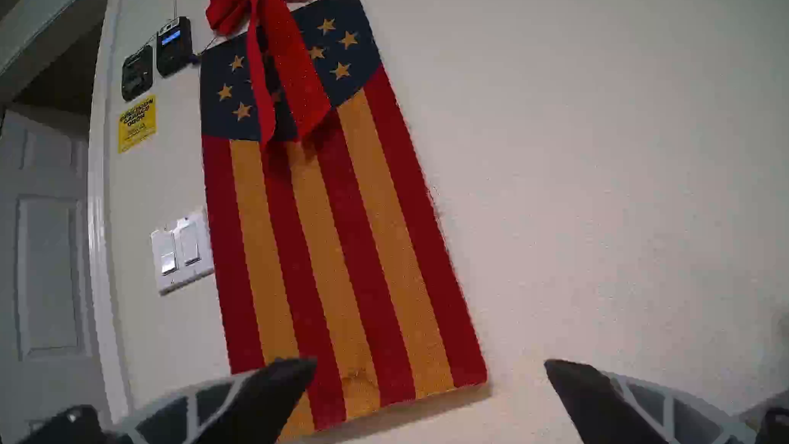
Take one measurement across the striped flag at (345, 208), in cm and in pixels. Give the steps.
Physical size ≈ 33.3 cm
Endpoints: (213, 252), (424, 182)
Size in pixels = √((424 − 213)² + (252 − 182)²) = 222 px
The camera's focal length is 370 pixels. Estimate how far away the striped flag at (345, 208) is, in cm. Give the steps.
Distance from the camera = focal length × physical size ÷ size in pixels = 370 × 33.3 ÷ 222 = 55.5 cm
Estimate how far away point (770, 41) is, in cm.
50.7
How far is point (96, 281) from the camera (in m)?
0.573
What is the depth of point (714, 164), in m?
0.485
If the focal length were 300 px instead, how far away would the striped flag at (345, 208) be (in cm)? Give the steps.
Distance from the camera = focal length × physical size ÷ size in pixels = 300 × 33.3 ÷ 222 = 45.0 cm
